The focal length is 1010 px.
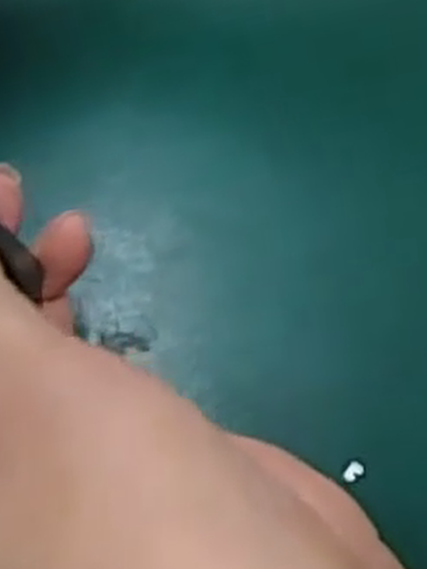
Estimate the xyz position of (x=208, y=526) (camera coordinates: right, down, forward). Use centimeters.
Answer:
(-0.1, 3.5, 14.7)

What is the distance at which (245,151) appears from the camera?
0.28 m

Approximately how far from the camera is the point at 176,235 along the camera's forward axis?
267 millimetres

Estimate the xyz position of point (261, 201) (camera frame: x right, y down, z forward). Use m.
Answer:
(0.013, -0.022, 0.274)

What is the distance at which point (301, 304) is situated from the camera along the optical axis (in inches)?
10.36

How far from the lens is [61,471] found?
0.488ft

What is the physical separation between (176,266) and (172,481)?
120mm

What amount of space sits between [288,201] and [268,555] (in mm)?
139

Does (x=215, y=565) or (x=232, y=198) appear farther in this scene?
(x=232, y=198)

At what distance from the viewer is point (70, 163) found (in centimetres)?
27.2

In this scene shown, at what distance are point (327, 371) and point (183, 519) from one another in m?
0.12

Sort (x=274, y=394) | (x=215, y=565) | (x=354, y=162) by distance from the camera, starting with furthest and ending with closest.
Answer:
(x=354, y=162)
(x=274, y=394)
(x=215, y=565)

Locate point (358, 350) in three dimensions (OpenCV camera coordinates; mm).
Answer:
(36, 16, 260)

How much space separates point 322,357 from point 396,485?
35mm

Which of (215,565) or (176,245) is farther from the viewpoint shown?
(176,245)

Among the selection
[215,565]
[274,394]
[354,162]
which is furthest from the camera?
[354,162]

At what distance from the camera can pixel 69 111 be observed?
27.7 cm

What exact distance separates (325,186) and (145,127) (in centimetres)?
5.1

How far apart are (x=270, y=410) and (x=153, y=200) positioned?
0.209 ft

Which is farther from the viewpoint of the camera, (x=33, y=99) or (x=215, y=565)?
(x=33, y=99)

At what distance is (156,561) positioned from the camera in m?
0.15

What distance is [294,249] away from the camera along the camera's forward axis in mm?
269

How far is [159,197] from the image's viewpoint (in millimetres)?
270
